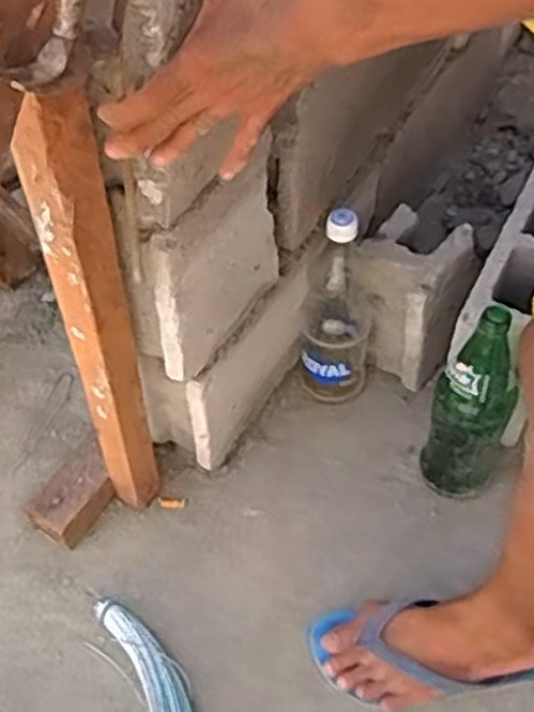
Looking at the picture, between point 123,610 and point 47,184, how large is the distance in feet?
1.674

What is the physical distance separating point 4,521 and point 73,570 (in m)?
0.112

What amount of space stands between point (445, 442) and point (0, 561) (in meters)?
0.531

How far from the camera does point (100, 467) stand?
3.147 feet

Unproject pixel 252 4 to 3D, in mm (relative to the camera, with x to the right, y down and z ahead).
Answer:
(-11, -204, 475)

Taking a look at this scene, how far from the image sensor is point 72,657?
0.880 metres

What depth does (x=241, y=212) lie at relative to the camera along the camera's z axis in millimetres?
737

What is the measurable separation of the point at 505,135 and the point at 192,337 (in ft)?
2.694

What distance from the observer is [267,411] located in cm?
106.6

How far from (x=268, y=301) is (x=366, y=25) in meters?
0.457

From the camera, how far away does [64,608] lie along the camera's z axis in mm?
916

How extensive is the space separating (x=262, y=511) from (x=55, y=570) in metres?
0.258

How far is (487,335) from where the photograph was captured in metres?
0.814

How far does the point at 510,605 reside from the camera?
2.426 ft

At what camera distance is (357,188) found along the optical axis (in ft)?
3.280

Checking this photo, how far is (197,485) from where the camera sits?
3.299 ft

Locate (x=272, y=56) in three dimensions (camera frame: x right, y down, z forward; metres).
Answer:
(0.001, -0.178, 0.488)

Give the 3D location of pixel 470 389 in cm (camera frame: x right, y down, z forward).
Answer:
(19.5, 3.2, 85.0)
